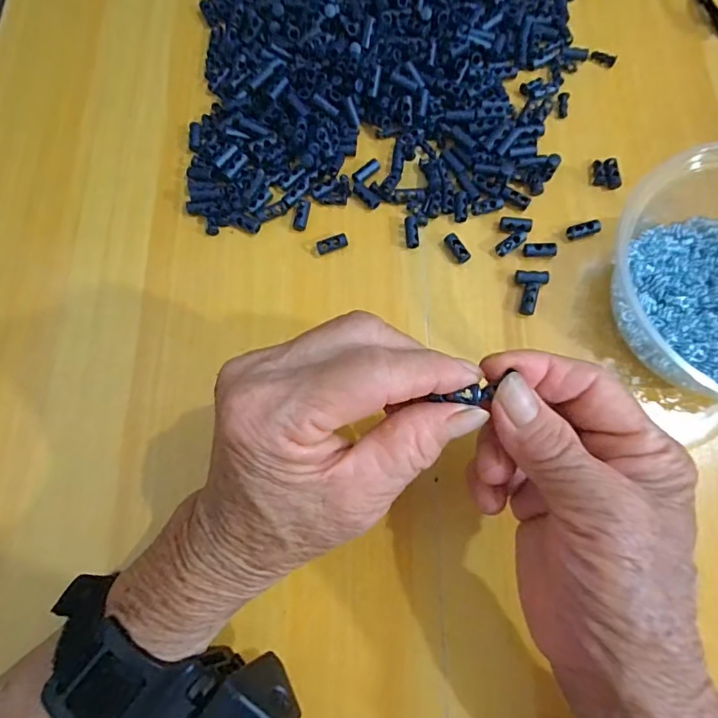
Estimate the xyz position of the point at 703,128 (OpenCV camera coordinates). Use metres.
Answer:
(0.223, -0.149, 0.303)

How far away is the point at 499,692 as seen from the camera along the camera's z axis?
228 millimetres

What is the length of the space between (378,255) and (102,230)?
0.562 feet

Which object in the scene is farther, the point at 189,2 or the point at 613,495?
the point at 189,2

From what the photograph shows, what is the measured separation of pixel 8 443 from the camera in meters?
0.274

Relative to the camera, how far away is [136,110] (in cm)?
32.5

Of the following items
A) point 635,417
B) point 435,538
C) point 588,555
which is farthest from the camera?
point 435,538

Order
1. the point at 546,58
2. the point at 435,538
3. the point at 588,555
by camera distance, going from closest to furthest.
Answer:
the point at 588,555
the point at 435,538
the point at 546,58

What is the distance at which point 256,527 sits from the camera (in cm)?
17.2

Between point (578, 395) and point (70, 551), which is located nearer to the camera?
point (578, 395)

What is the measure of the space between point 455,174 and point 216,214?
148mm

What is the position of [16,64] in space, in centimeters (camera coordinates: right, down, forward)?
(-23.8, -20.6, 33.8)

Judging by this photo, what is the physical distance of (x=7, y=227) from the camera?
303 millimetres

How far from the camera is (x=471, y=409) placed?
17.5 centimetres

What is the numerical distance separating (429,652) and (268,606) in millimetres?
81

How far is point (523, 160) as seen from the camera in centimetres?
29.5

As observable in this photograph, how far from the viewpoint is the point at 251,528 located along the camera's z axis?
0.568 feet

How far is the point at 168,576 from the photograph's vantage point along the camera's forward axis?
19.1 centimetres

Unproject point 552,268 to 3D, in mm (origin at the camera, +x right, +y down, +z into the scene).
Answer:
(115, -54, 283)

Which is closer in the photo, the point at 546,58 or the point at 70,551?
the point at 70,551

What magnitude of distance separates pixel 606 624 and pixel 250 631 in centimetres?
16.3

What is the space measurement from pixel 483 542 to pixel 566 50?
1.052ft

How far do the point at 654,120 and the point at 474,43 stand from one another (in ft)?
0.421
